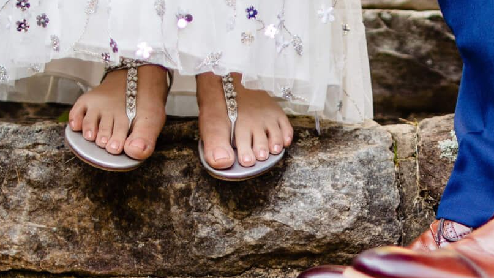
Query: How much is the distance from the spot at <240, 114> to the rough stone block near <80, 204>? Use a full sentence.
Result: The rough stone block near <80, 204> lies at a distance from the spot at <240, 114> of about 19.0 cm.
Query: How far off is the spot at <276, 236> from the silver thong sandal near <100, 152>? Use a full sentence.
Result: Measured in 3D, the distance from the silver thong sandal near <100, 152> to the spot at <276, 236> is 19.6 cm.
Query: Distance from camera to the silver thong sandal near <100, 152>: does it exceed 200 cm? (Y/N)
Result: N.
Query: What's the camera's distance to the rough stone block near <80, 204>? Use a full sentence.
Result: Looking through the camera, the rough stone block near <80, 204> is about 90.1 cm away.
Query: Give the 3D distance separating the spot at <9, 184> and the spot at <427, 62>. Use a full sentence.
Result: A string stretched from the spot at <9, 184> to the spot at <427, 62> would measure 62.5 cm.
